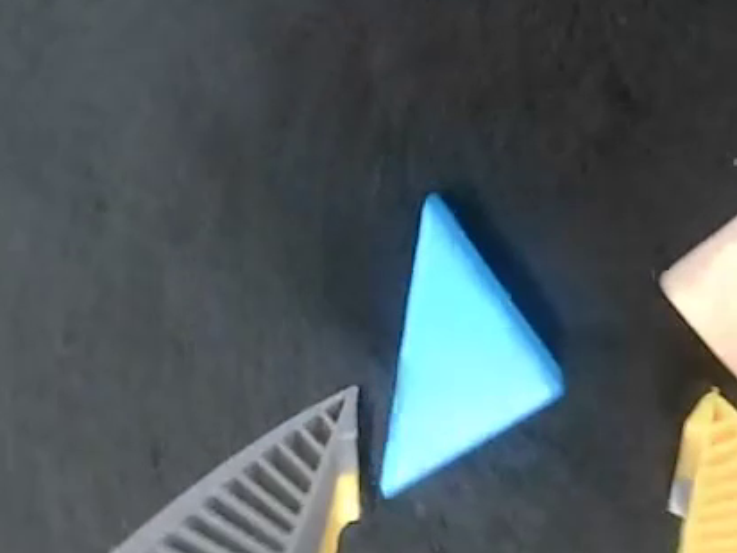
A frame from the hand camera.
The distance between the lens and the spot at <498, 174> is 0.113 m.
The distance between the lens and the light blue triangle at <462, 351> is 0.111 m.
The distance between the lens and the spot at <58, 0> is 0.118 m.
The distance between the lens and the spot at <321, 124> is 0.116 m.
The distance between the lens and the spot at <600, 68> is 0.106 m.
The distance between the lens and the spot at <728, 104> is 0.104 m.
